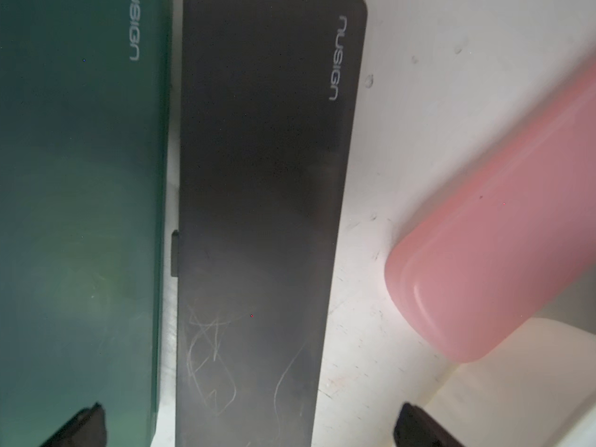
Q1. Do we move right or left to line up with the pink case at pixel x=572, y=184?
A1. right

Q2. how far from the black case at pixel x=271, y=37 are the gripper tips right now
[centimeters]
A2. approx. 12.3 cm

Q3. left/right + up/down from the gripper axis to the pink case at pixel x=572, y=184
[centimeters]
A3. 15.6 cm right, 4.2 cm up

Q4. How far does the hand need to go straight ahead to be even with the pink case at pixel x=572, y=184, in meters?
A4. approx. 0.087 m

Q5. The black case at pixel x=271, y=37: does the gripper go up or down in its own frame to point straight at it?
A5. up

